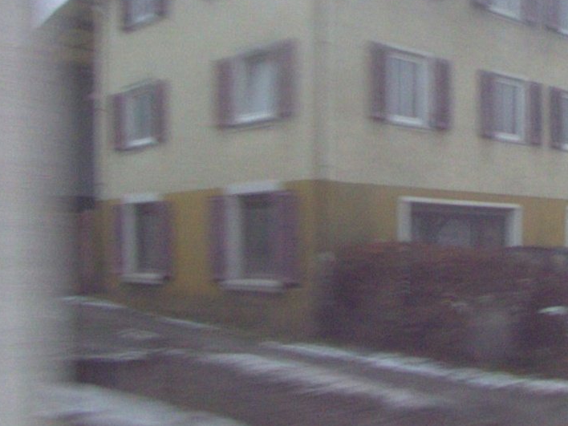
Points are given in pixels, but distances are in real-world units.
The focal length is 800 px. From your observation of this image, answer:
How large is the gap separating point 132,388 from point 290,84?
6.67m

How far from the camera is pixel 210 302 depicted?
585 inches

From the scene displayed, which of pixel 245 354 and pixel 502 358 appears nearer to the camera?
pixel 502 358

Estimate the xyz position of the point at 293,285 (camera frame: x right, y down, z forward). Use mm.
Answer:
(156, 1114, 12842)

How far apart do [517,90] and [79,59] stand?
41.8ft

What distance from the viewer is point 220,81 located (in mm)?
14666

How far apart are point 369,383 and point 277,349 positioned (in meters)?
2.63

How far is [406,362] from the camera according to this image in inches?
391

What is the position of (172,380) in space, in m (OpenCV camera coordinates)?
(-1.26, 1.85, 9.26)

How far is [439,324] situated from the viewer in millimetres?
10778

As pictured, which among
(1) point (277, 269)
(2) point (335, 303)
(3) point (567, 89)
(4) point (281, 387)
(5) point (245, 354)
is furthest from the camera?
(3) point (567, 89)

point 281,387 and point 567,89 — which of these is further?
point 567,89

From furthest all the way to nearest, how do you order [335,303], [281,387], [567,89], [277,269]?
1. [567,89]
2. [277,269]
3. [335,303]
4. [281,387]

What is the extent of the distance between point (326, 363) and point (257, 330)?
3.03 meters

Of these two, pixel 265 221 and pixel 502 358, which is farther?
pixel 265 221

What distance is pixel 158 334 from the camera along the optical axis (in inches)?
498

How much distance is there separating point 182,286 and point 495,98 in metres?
6.93

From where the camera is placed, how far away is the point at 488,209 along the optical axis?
15.1 m

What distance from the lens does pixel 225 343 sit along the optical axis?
11.8 meters

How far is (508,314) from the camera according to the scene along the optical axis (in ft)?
30.4

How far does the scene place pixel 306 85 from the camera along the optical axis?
12681mm

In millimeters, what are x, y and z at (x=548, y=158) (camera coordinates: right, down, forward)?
(5438, -1094, 15954)

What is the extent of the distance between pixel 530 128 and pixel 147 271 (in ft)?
27.5
